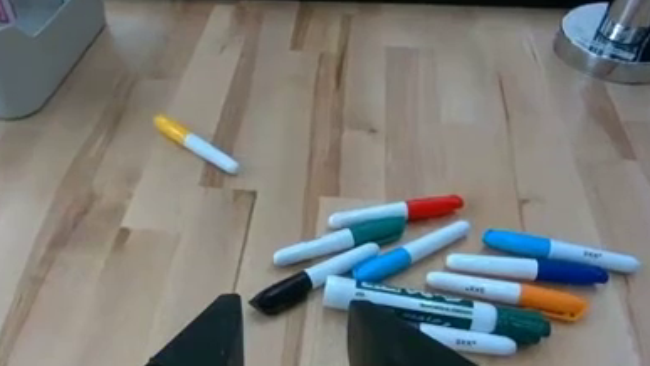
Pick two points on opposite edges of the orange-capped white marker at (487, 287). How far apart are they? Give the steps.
True size ≈ 8.5 cm
Opposite edges: (431, 273), (585, 312)
Size in the image = √((585 - 431)² + (312 - 273)²) = 159 px
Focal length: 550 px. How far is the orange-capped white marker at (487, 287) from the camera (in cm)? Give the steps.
Distance = focal length × true size / size in the image = 550 × 8.5 / 159 = 29.4 cm
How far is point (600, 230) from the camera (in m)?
0.344
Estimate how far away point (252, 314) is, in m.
0.318
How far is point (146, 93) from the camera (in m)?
0.469
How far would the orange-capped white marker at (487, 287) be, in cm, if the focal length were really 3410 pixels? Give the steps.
Distance = focal length × true size / size in the image = 3410 × 8.5 / 159 = 182.3 cm
